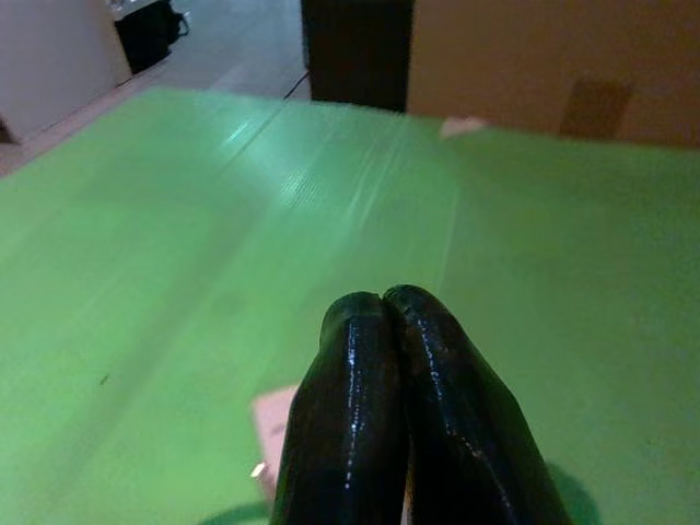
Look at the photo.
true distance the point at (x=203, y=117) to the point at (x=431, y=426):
17.9 inches
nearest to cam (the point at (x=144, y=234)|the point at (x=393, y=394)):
the point at (x=393, y=394)
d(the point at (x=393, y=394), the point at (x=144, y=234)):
11.5 inches
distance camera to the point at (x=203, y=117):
17.8 inches
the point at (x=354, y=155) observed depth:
15.6 inches
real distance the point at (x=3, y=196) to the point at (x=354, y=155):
11.2 inches
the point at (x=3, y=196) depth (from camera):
13.6 inches
